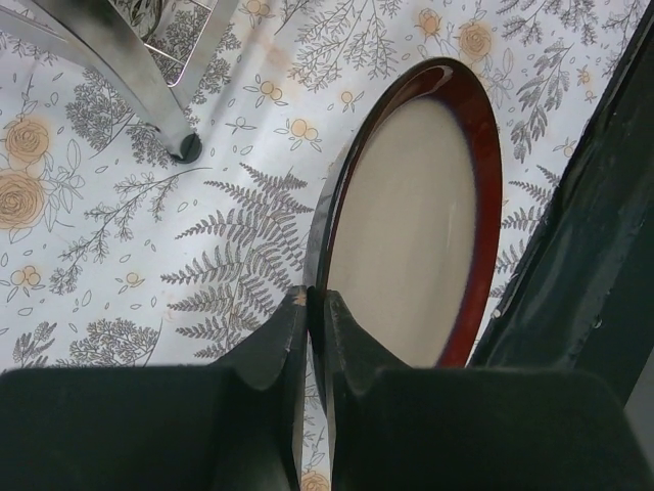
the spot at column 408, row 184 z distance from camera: 201 millimetres
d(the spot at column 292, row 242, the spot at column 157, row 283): 96 millimetres
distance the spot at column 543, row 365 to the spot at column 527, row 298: 54 millimetres
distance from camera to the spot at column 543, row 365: 308 millimetres
